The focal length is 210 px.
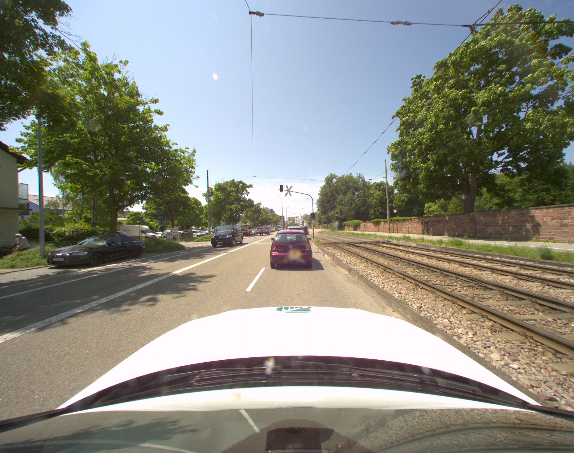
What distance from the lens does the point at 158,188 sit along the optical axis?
17.6 m

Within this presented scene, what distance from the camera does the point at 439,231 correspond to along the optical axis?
21.4 meters

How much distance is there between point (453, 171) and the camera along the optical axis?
16707 millimetres

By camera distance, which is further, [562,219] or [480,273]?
[562,219]

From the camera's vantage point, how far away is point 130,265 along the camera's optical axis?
999cm

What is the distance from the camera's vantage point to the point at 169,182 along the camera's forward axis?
16533mm

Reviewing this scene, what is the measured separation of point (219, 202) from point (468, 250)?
3324 centimetres

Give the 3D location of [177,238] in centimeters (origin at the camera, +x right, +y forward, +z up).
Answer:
(-1900, 3579, -226)

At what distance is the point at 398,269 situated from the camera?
296 inches

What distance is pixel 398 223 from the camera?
2985 cm

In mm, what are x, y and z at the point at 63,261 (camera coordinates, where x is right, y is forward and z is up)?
(-10232, 9678, -1593)

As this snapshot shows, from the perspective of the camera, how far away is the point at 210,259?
415 inches

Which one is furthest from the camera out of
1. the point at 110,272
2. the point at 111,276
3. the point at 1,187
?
the point at 1,187

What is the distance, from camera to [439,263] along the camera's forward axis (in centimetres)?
831

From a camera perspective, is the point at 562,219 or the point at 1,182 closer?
the point at 562,219

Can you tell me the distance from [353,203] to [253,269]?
2246 inches

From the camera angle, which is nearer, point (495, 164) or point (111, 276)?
point (111, 276)

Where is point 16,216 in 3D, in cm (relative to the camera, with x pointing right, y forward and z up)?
(-1903, 1490, 58)

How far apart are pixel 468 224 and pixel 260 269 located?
1875 cm

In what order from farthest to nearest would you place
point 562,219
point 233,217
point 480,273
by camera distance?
point 233,217, point 562,219, point 480,273

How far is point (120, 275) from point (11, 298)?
2.48 m

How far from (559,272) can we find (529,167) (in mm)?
14650

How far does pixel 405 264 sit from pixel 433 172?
1237 cm
